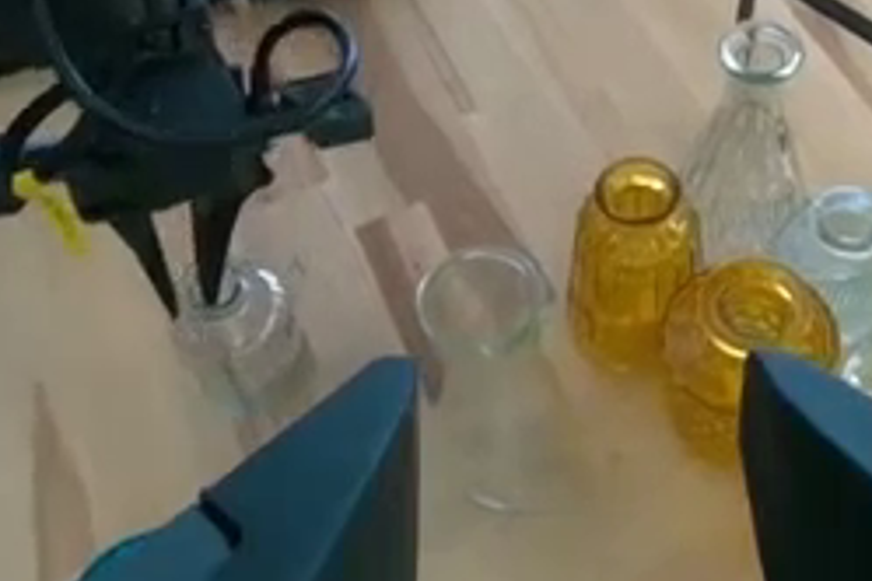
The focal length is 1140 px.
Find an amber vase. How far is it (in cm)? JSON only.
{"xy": [639, 229], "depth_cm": 47.5}
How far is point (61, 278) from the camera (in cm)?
66.9
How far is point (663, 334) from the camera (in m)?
0.48
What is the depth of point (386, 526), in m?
0.08
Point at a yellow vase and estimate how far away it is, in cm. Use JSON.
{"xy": [747, 309], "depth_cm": 46.0}
